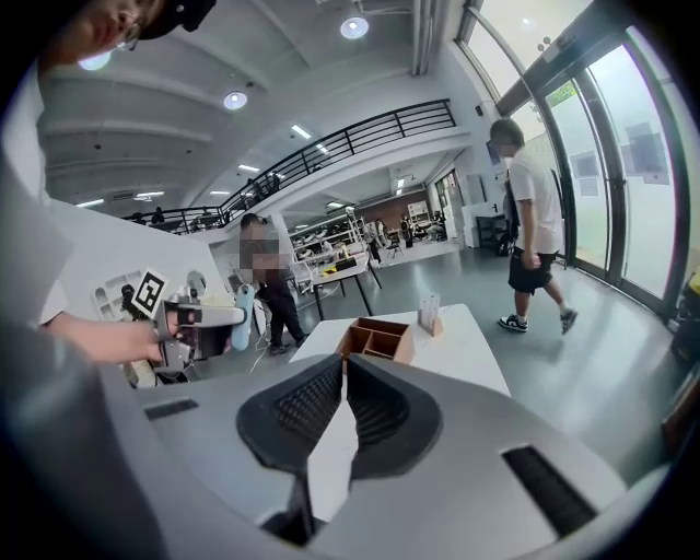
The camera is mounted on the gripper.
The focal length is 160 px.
1. What's the 3D distance pixel <404, 272> to pixel <200, 310>, in feet?
11.6
2. What distance separates pixel <200, 310> from the camera, in feet?
0.6
3. Distance of pixel <281, 194> from the lens, in feet?
13.0
4. How far is pixel <498, 340> located from pixel <327, 311>, in feet?
7.7
5. Range to pixel <466, 294>, in feet?
6.3
6. Does pixel <498, 340> appear deeper in the image than pixel <327, 311>? Reply YES or NO.
NO
